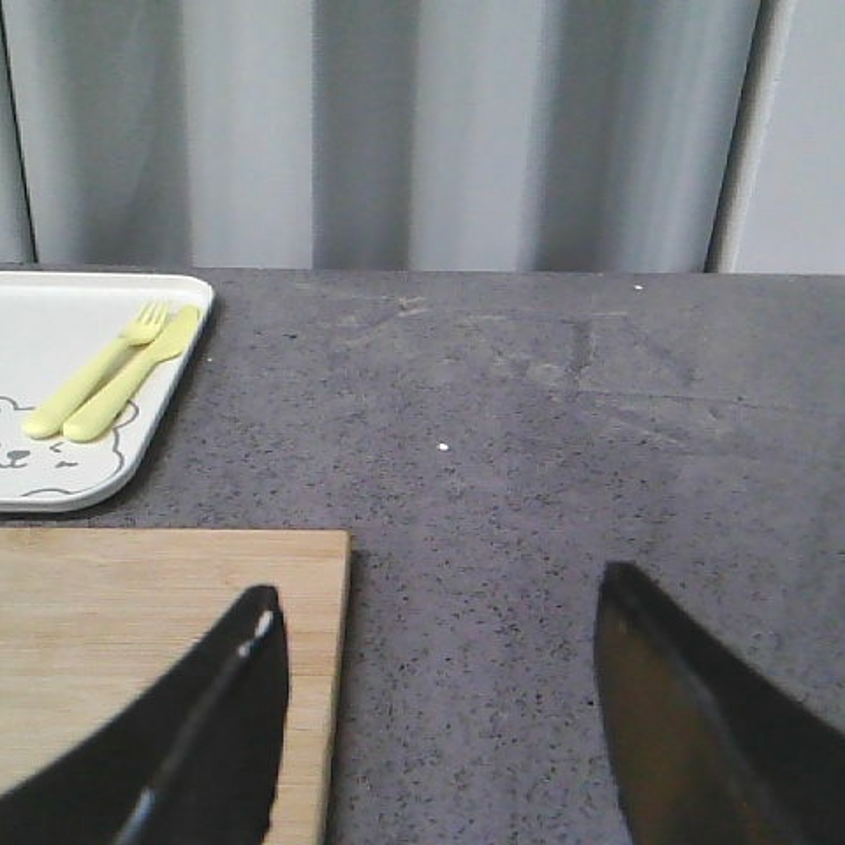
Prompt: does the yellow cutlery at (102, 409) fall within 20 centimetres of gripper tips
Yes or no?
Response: No

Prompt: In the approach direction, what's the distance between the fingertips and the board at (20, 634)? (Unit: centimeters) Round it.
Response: I'd say 19 centimetres.

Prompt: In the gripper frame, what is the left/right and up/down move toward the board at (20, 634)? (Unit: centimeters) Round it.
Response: The gripper should go 17 centimetres to the left and 14 centimetres down.

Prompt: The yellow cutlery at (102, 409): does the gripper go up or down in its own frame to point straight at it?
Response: Move the gripper down.

